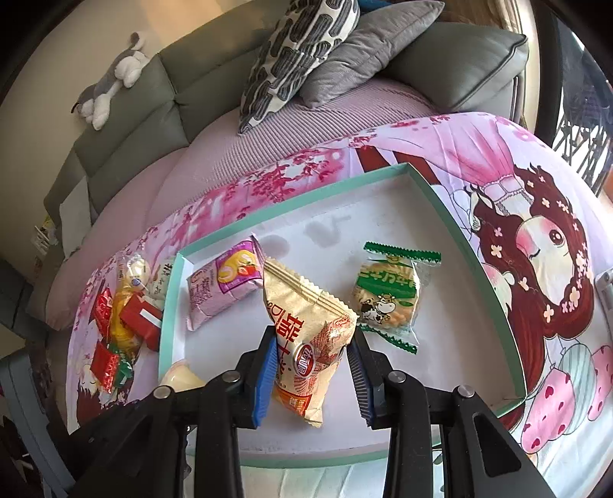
> depth from camera for the tan packet at (310, 340)
In centimeters, please.
approximately 10.3 cm
> If you measured from the camera, would the green cracker pack at (387, 294) or the pink roll pack at (226, 287) be closer?
the green cracker pack
> Compute the depth of the tray at (456, 319) in camera coordinates. In centimeters, please.
approximately 14.8 cm
> Can you tell how far point (331, 302) is from the camera in centimeters?
approximately 10.8 cm
> dist the tray at (456, 319) to the green cracker pack at (387, 294) in centimeters?
approximately 5.9 cm
> Guess how far point (323, 312) is from the lens. In centimeters, please.
approximately 10.6 cm
> Which one's nearer, point (275, 186) or point (498, 320)?
point (498, 320)
